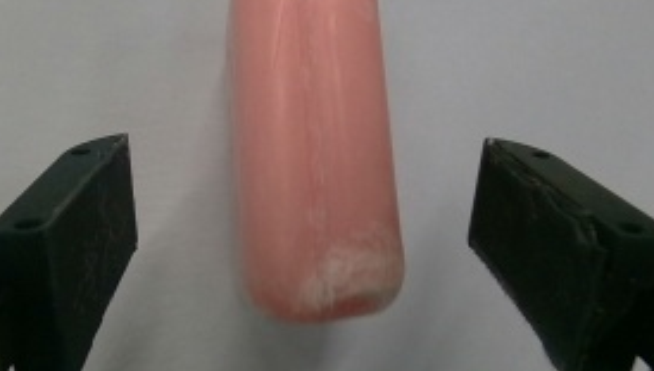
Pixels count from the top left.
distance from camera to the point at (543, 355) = 15.7 cm
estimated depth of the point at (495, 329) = 15.5 cm
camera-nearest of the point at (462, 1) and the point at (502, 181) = The point at (502, 181)
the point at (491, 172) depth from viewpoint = 10.3 cm
